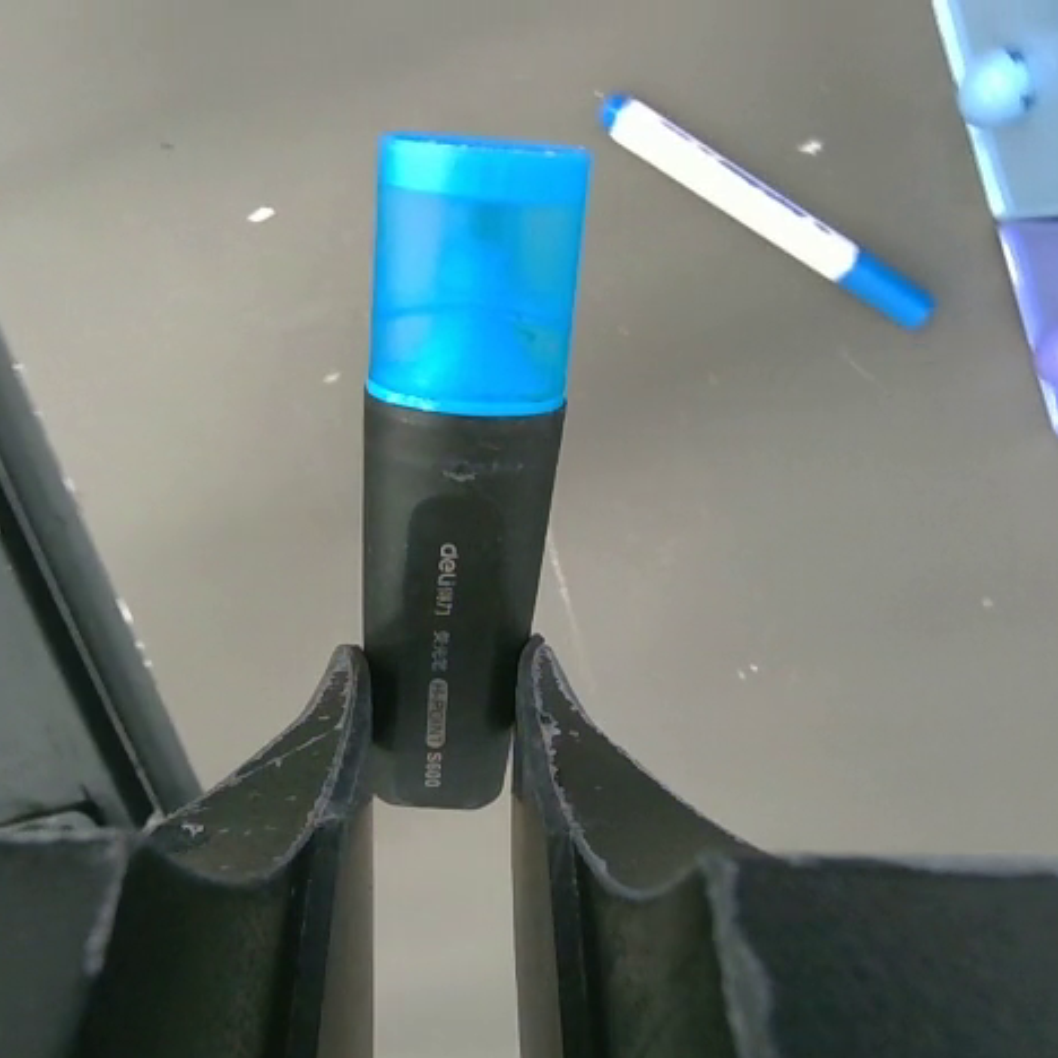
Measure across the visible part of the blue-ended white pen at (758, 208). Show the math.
Physical size ≈ 12.2 cm
Endpoints: (604, 106), (925, 318)
Apparent size = sqrt((925 - 604)^2 + (318 - 106)^2) = 385 px
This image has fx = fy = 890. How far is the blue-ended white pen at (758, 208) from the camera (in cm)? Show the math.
Depth = focal length * physical size / apparent size = 890 * 12.2 / 385 = 28.2 cm
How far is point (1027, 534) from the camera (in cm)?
30.4
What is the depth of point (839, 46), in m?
0.271
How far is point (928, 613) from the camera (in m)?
0.317
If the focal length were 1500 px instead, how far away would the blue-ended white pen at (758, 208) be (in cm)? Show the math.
Depth = focal length * physical size / apparent size = 1500 * 12.2 / 385 = 47.5 cm
